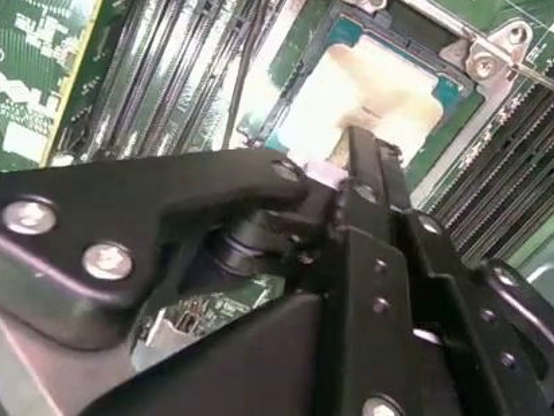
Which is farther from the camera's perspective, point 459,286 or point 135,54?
point 135,54

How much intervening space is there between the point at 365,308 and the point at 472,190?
0.404ft

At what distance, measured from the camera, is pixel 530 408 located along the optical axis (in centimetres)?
7.4

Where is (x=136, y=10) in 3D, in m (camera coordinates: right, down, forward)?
(-0.042, -0.060, 0.162)

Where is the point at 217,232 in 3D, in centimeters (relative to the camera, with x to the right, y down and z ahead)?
(-1.2, 0.5, 10.9)

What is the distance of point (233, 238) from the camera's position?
4.27 inches

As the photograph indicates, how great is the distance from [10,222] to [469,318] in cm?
7.1

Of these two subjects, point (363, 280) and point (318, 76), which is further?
point (318, 76)

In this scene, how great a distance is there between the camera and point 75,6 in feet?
0.543

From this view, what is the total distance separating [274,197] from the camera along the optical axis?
0.344 ft

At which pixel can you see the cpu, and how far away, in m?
[371,92], 0.163 m

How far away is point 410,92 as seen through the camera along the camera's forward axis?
0.533ft

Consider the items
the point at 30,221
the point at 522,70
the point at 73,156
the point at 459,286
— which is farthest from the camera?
the point at 73,156

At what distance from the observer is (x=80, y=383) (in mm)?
65

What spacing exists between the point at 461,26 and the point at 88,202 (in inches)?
4.85

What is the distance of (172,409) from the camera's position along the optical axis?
0.200ft

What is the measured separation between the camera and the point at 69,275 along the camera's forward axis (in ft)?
0.216

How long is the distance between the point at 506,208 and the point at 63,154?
0.502 feet
